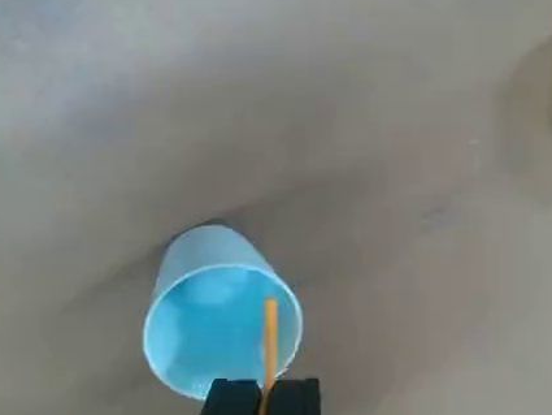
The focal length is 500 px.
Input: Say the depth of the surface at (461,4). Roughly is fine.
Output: 12 in.
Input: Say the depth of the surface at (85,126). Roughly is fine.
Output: 11 in.
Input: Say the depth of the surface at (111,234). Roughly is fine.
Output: 12 in.
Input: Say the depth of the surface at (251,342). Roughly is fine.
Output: 11 in.
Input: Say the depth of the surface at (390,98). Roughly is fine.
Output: 12 in.
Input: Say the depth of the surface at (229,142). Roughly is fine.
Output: 12 in.
